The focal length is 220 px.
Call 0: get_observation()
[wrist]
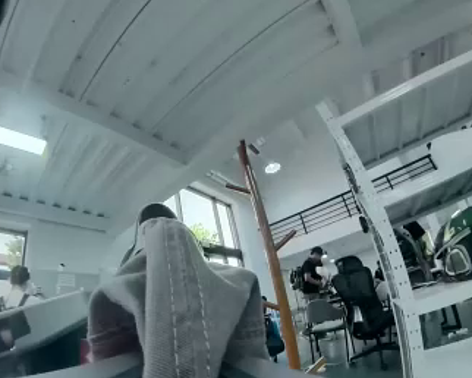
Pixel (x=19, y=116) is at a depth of 4 feet.
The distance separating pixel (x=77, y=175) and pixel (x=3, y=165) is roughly 3 feet.
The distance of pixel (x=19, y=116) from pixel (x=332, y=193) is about 22 feet.
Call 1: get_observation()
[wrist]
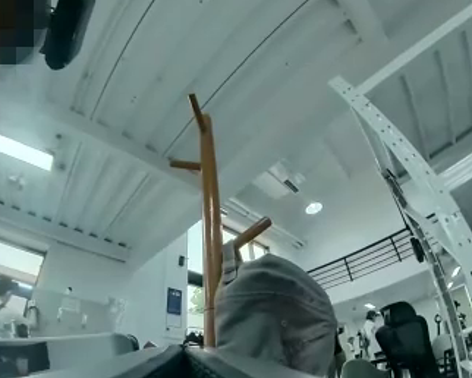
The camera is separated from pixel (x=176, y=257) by 13 feet.
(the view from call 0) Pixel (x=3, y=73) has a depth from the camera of 3 feet.
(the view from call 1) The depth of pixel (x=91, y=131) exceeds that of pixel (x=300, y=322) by 4 feet.
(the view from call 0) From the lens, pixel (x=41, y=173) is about 6 feet away.
